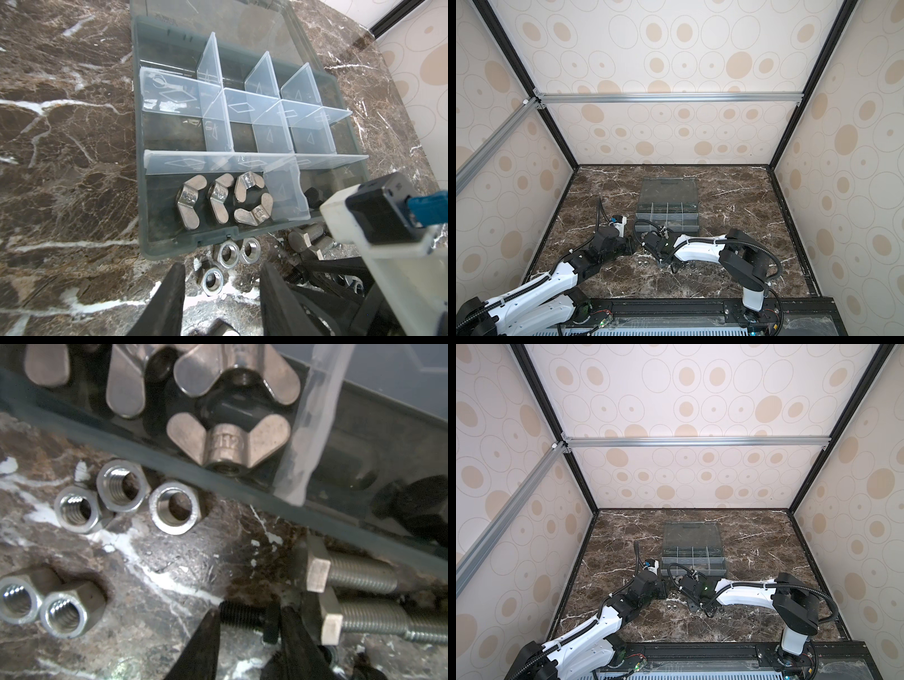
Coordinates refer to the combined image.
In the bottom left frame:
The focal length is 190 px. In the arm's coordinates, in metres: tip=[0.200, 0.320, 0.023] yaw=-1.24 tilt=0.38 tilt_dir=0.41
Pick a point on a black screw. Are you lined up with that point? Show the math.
Black screw: at (244, 616)
Going straight down, the gripper lands at: (248, 612)
Error right in the picture ≈ -0.003 m
Error up in the picture ≈ -0.001 m
Picture right, in the arm's axes = (cos(yaw), sin(yaw)) = (cos(-1.24), sin(-1.24)) = (0.325, -0.946)
Picture up, in the arm's axes = (-sin(yaw), cos(yaw)) = (0.946, 0.325)
Move = error right × picture right + error up × picture up = -0.003 × (0.325, -0.946) + (-0.001) × (0.946, 0.325) = (-0.002, 0.003) m
New position = tip + move = (0.200, 0.320) + (-0.002, 0.003) = (0.198, 0.323) m
Distance to move = √((-0.002)² + 0.003²) = 0.004 m
Lined up (within 0.02 m)? 0.004 < 0.02, so yes
